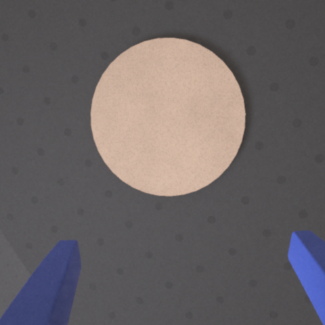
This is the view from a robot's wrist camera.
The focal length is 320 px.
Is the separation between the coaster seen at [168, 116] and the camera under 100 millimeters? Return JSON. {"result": false}
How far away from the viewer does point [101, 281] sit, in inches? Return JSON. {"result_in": 9.5}
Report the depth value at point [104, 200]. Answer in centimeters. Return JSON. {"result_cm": 23.2}
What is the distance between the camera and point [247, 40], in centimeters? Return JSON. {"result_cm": 19.8}
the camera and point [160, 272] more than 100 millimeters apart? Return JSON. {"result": true}
